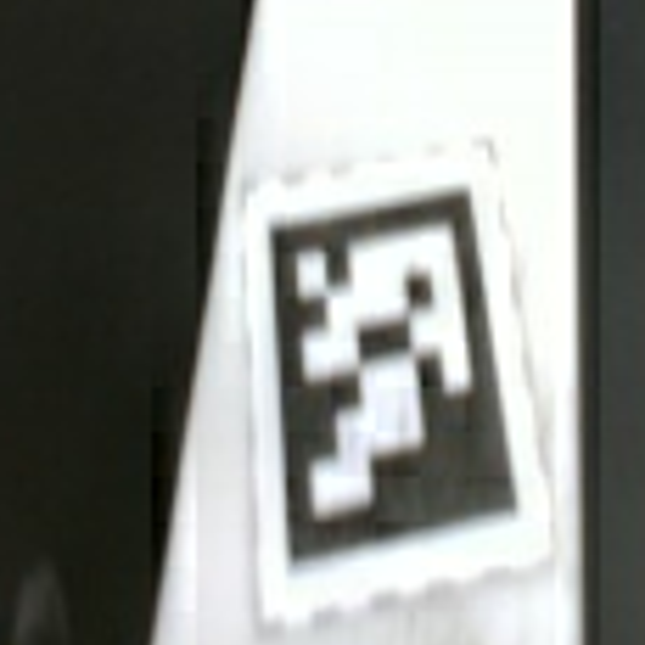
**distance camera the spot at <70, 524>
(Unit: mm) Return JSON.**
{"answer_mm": 114}

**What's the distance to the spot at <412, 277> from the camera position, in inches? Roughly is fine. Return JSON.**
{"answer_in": 3}

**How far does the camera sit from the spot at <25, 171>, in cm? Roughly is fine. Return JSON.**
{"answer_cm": 13}

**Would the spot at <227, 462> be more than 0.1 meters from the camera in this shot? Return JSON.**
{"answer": false}

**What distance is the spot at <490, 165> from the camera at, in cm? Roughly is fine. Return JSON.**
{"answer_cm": 9}

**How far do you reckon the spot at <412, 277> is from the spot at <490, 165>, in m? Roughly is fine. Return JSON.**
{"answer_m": 0.01}

